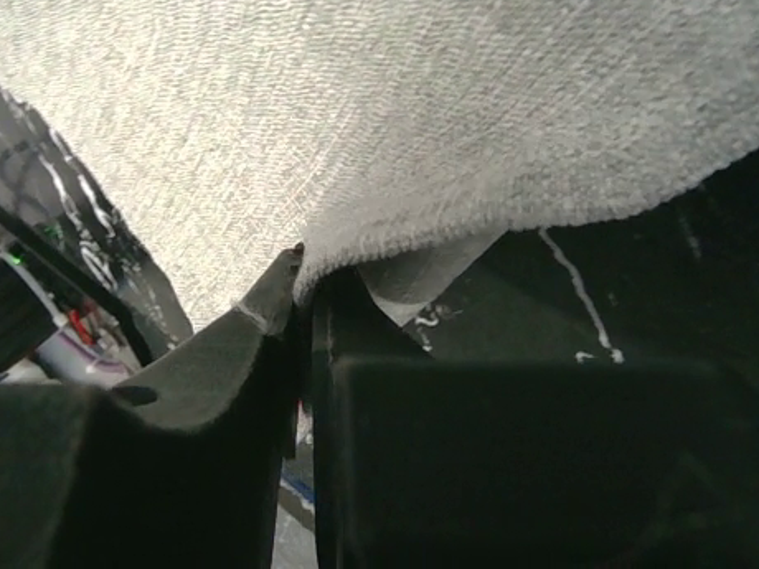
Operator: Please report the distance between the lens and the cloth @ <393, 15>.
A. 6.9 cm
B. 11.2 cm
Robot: B
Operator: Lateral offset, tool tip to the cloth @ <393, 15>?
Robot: 1.6 cm to the right
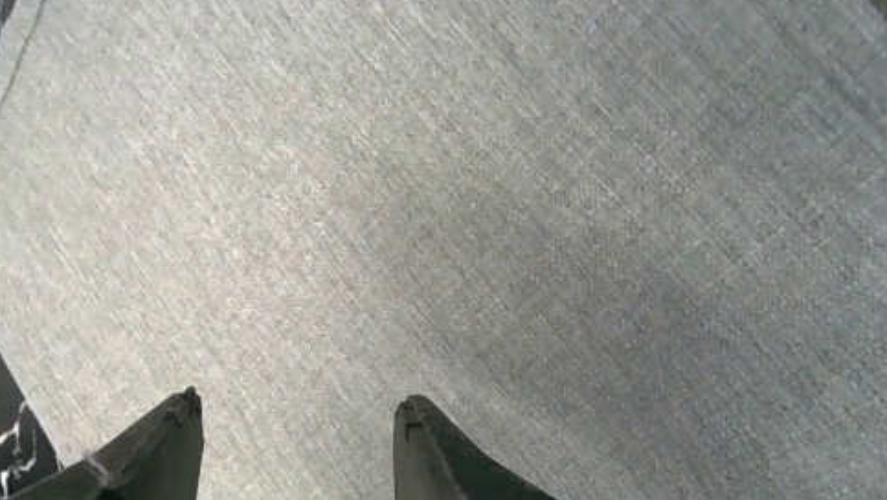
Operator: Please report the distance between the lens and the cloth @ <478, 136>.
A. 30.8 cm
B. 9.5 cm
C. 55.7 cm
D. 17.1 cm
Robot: D
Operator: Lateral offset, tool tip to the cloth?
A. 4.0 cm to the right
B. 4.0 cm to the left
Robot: A
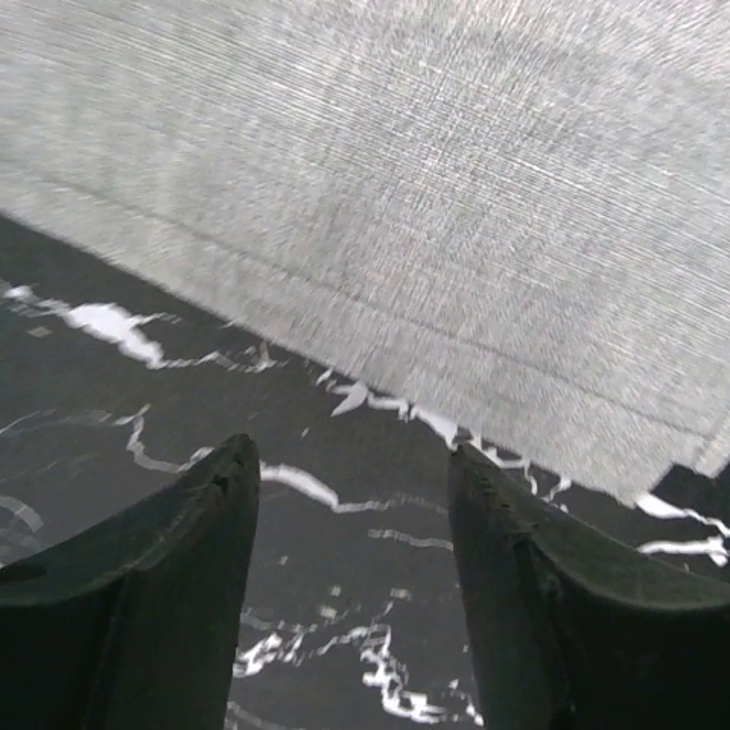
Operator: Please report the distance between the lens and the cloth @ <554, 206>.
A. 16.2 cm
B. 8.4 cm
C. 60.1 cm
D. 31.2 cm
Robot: A
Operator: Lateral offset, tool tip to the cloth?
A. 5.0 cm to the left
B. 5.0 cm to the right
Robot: B
